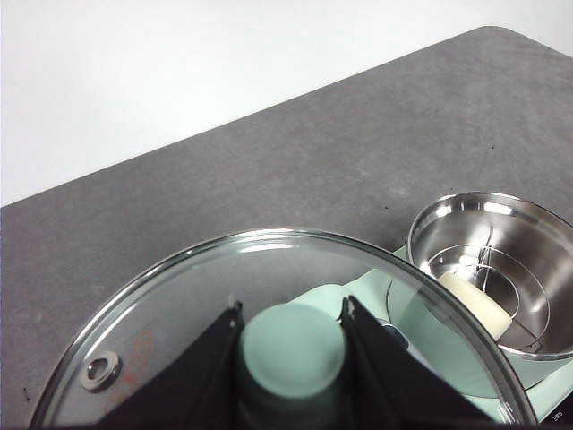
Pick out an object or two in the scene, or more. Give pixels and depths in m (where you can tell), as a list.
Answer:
- steamer (448, 225): 0.381 m
- steam vent (99, 369): 0.144 m
- smooth bun (474, 305)

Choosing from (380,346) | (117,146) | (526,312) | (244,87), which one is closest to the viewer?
(380,346)

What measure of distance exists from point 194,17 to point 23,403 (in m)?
0.485

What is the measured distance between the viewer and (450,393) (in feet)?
0.240

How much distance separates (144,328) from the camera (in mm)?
157

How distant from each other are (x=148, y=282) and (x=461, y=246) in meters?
0.323

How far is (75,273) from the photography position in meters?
0.488

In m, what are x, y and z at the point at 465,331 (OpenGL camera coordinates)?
(0.066, -0.045, -0.157)

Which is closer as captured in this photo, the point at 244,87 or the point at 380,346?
the point at 380,346

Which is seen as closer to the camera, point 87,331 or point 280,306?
point 280,306

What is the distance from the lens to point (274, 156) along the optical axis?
624 millimetres

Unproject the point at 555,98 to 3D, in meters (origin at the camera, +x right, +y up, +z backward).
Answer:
(0.463, 0.206, -0.721)

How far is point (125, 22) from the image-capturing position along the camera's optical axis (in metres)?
0.499

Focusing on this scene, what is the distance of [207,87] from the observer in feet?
2.030

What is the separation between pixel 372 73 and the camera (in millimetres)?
777

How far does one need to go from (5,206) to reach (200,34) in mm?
357

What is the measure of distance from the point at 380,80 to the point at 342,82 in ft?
0.234

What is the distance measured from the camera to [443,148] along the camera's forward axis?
0.636 meters
